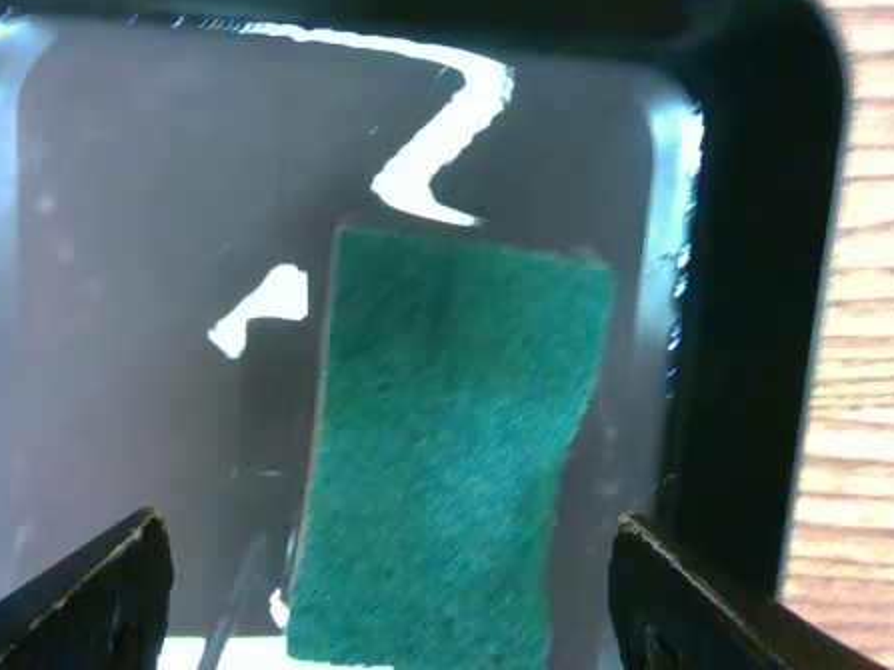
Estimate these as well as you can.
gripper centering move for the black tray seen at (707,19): Right by 2.4 inches; up by 2.8 inches
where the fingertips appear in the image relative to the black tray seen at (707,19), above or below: Below
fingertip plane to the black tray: 2.6 inches
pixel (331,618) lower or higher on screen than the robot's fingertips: Lower
